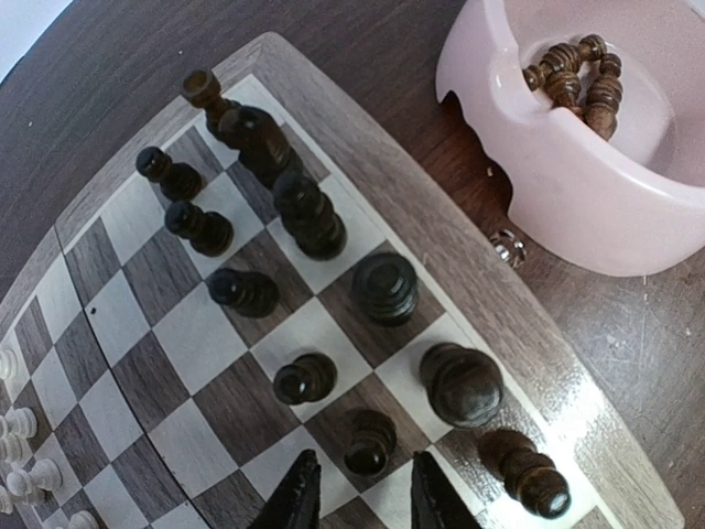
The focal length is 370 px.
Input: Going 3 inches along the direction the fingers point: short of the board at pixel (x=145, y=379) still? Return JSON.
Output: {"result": false}
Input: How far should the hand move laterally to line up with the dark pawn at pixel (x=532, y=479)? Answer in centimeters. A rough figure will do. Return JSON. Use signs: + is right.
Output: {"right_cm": 4}
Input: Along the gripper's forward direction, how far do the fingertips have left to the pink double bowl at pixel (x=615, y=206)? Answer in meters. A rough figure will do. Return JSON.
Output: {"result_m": 0.04}
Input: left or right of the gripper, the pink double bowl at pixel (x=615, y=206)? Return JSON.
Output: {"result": "right"}
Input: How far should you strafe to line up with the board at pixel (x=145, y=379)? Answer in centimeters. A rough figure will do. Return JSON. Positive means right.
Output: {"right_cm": -8}
